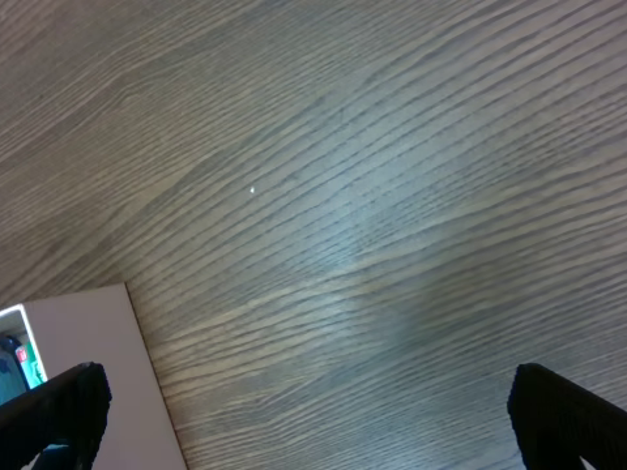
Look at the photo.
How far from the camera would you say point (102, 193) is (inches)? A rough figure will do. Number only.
14
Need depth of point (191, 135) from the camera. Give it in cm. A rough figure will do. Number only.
34
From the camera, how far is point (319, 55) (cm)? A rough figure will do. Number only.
32
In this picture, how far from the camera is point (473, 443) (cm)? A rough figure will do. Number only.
30
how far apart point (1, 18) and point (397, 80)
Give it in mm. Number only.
372
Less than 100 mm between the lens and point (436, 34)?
no
